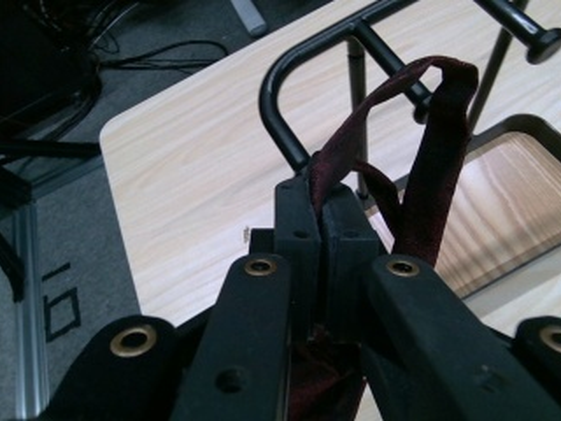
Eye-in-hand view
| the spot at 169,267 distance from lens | 33.9 cm |
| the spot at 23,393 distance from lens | 98.5 cm |
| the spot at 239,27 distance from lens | 137.8 cm |
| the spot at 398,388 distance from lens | 6.8 cm |
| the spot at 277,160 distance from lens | 36.0 cm |
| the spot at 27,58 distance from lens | 119.8 cm |
